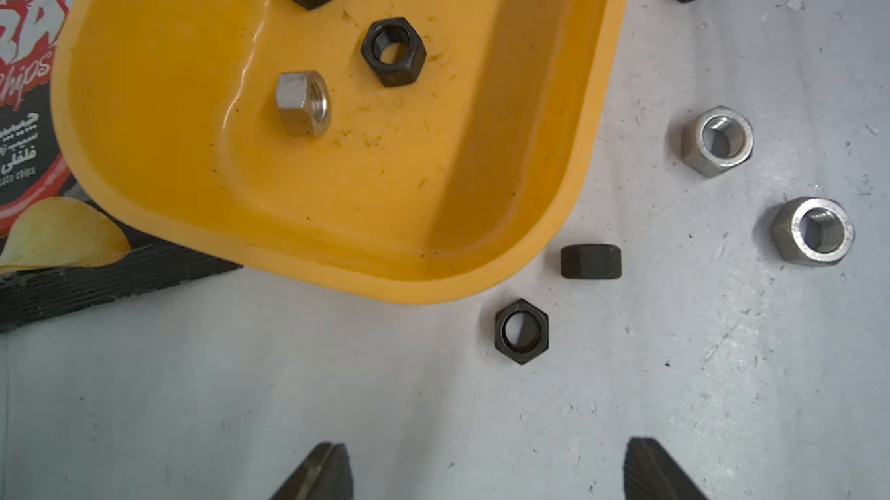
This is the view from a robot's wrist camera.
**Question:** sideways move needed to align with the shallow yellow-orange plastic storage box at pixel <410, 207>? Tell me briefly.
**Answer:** 2.4 cm to the left, approximately.

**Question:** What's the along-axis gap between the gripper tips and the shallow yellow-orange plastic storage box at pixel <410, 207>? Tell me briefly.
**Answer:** Estimated 10.0 cm.

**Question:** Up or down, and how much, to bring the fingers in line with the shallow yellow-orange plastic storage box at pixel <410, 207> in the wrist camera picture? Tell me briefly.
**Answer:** Just 0.4 cm up.

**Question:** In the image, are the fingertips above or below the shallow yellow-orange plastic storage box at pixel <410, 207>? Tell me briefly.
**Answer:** In the image, the fingertips are below the shallow yellow-orange plastic storage box at pixel <410, 207>.

